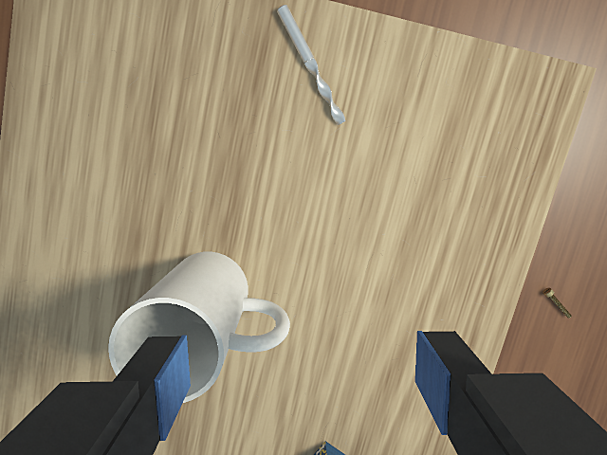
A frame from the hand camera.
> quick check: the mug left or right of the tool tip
left
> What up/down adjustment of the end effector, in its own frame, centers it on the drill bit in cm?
up 15.0
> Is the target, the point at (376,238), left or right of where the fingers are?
right
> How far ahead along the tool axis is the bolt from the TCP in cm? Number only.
16.2
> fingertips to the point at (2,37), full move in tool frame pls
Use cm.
left 22.5, up 16.8 and forward 17.4
